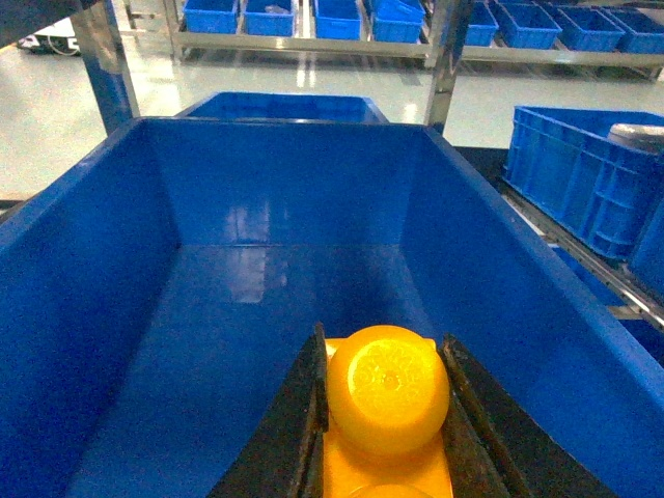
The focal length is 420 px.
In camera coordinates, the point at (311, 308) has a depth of 0.483 m.
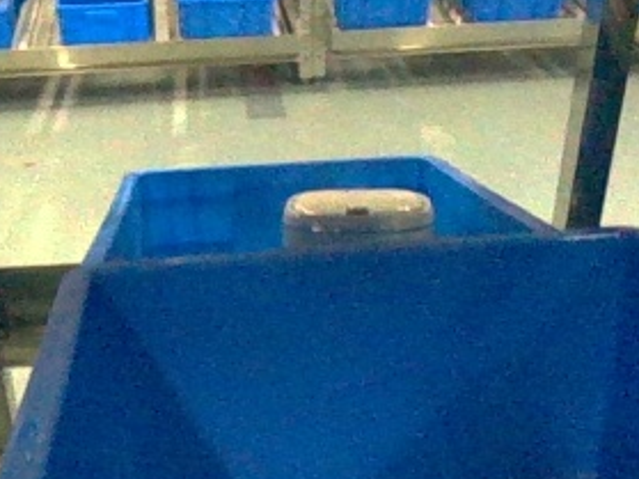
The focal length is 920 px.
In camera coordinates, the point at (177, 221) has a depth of 0.976 m.
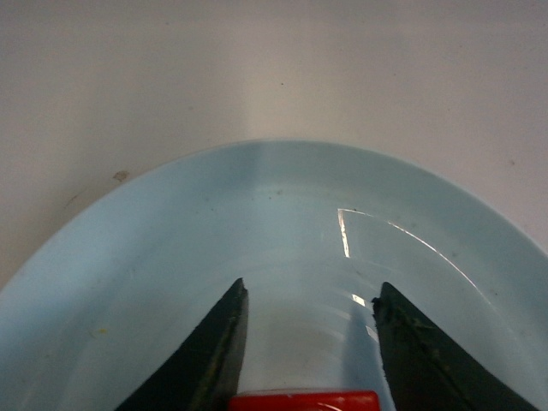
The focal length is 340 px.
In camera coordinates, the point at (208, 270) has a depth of 0.122 m.
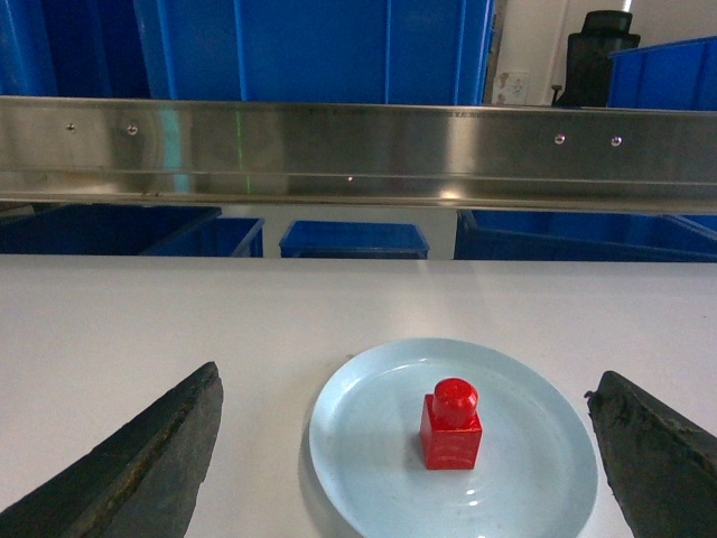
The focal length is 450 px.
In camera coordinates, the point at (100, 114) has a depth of 0.426 m.
